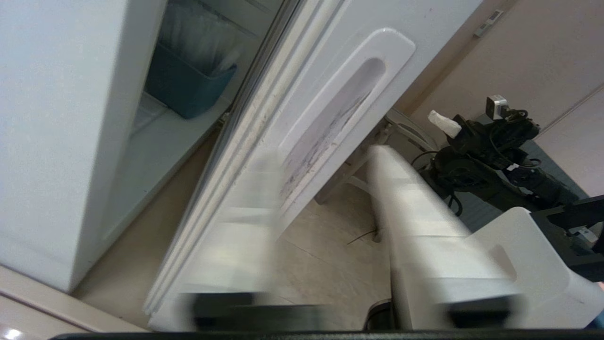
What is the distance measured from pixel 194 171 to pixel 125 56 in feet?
1.08

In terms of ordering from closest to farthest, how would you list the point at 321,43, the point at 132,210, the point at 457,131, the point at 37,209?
the point at 321,43, the point at 37,209, the point at 132,210, the point at 457,131

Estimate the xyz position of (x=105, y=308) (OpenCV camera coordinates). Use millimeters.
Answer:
(-183, 125, 284)

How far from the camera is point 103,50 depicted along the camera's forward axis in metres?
0.13

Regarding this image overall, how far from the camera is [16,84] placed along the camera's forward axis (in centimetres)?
15.2

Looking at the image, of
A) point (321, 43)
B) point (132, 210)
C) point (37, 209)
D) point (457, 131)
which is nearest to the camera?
point (321, 43)

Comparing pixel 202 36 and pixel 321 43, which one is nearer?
pixel 321 43

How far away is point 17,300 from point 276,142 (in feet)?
0.82

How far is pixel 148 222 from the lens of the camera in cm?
36.5

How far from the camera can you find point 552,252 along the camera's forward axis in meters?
0.41

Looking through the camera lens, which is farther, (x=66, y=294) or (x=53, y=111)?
(x=66, y=294)

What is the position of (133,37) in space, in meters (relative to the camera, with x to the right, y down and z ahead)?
(-0.077, -0.062, 0.139)

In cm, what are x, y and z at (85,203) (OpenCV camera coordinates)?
(-13.9, 1.9, 19.6)

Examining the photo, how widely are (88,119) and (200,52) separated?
0.27 meters

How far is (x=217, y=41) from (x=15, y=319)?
1.146 ft

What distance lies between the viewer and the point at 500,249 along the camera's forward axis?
1.555 feet

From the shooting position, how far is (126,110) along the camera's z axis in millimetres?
175

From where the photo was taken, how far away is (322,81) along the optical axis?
148 millimetres

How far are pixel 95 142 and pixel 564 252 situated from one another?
0.52 metres

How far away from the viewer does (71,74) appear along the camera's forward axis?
14.3 cm

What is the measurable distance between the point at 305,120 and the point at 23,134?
6.15 inches

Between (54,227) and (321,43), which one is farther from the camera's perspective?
(54,227)

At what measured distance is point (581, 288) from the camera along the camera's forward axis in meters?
0.37
